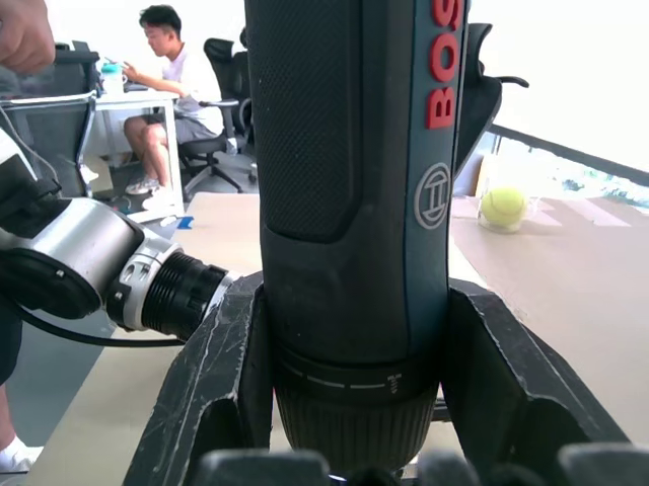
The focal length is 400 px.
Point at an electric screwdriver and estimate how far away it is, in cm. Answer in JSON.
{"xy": [357, 78], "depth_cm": 5.7}
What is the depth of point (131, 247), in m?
0.269
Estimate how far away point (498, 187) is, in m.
0.601
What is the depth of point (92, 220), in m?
0.260
